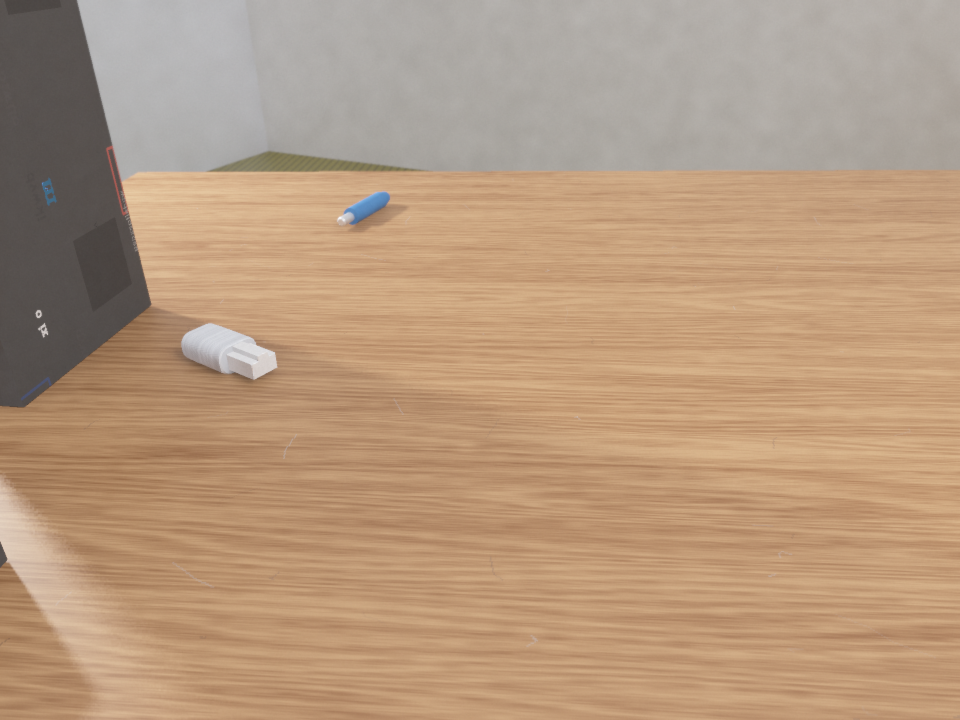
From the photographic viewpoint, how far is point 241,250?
433 millimetres

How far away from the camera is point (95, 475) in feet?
0.833

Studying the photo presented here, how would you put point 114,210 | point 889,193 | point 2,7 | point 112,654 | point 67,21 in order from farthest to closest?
point 889,193 > point 114,210 > point 67,21 > point 2,7 > point 112,654

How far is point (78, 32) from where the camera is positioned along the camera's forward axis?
310 mm

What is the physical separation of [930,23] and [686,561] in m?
3.091

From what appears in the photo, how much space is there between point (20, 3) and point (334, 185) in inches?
10.57

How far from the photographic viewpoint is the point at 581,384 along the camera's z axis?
0.972ft

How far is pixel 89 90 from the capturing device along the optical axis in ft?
1.044

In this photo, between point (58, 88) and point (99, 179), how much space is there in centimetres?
3.9

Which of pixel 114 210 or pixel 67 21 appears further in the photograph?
pixel 114 210

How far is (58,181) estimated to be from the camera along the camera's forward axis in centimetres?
30.3

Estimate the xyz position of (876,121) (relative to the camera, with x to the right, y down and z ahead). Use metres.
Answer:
(1.432, -0.862, 2.869)

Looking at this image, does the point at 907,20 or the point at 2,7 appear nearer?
the point at 2,7

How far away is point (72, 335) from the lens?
316mm

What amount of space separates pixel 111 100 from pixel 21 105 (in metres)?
3.634

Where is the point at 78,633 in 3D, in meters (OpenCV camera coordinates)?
(-0.099, 0.067, 0.196)

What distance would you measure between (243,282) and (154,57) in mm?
3725

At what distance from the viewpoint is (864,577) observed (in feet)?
0.674

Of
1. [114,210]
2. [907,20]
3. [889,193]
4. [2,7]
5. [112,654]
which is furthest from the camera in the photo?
[907,20]

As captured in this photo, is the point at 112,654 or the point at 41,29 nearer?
the point at 112,654

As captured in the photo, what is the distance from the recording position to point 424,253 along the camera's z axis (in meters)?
0.421

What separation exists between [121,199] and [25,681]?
22.0 cm

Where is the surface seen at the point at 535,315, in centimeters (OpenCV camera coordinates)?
(2.4, -2.0, 35.0)
